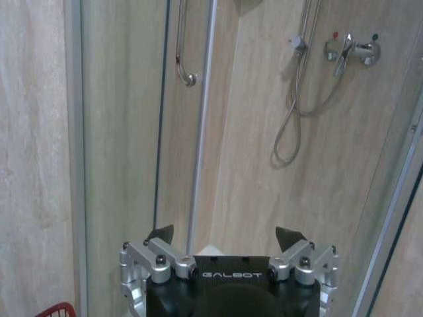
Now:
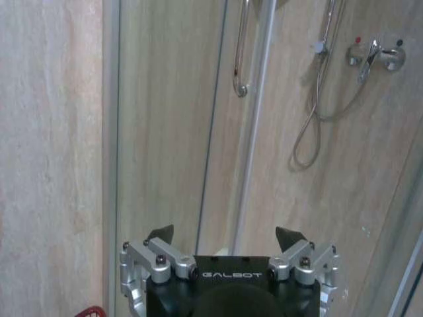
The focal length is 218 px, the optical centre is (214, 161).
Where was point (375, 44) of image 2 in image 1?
[349, 38]
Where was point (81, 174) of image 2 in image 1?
[46, 168]
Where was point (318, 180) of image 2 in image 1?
[298, 176]
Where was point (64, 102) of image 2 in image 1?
[23, 94]
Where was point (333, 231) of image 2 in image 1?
[314, 227]
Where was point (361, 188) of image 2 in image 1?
[340, 183]
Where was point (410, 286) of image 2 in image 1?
[375, 279]
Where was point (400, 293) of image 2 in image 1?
[366, 286]
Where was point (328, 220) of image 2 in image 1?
[309, 216]
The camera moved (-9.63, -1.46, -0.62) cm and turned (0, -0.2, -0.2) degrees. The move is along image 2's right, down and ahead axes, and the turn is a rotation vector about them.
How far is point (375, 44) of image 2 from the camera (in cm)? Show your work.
In image 1: (349, 38)
Lens distortion: small, but non-square pixels can throw off triangulation
Estimated depth ≈ 88.0 cm
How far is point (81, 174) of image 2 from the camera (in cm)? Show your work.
In image 1: (46, 168)
Lens distortion: small
With the camera's turn undone = (46, 168) rotated by (0, 0.2, 0.2) degrees = (47, 167)
Shift in x = 47 - 81 = -34 px
Pixels from centre = 47 - 214 = -167 px
Depth = (focal length * move right - pixels from centre * move ahead) / shift = (218 * (-9.63) - (-167) * (-0.62)) / (-34) = (-2099.34 - 103.54) / (-34) = -2202.88 / (-34) = 64.8 cm
